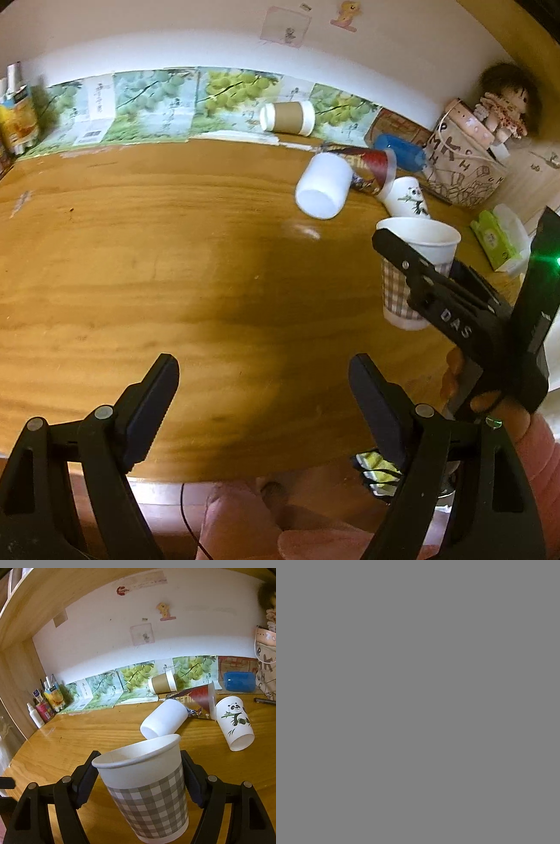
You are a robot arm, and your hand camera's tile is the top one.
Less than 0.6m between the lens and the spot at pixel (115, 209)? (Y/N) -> Y
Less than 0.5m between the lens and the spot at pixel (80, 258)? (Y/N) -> Y
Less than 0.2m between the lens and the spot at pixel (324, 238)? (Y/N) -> N
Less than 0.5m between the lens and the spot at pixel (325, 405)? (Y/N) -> Y
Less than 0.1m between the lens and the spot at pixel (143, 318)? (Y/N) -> N
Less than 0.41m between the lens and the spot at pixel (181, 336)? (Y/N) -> Y
